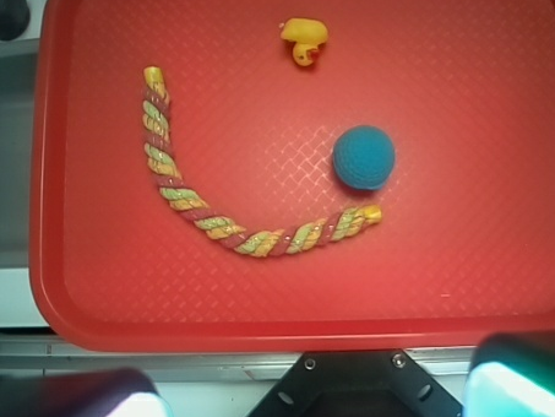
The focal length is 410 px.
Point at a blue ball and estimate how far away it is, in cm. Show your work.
Position in the image: (363, 156)
Endpoints: (363, 125), (363, 190)
Size in pixels = 190 - 125 = 65 px
Actual size ~ 4.2 cm
Depth = focal length * actual size / size in pixels = 410 * 4.2 / 65 = 26.5 cm
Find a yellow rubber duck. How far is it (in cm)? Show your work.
Position in the image: (304, 41)
Endpoints: (304, 19), (304, 66)
Size in pixels = 66 - 19 = 47 px
Actual size ~ 3.0 cm
Depth = focal length * actual size / size in pixels = 410 * 3.0 / 47 = 26.2 cm
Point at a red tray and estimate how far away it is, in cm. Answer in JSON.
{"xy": [490, 256], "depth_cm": 28.3}
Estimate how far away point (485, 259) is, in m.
0.283
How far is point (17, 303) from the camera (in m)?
0.279
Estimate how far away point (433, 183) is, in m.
0.285
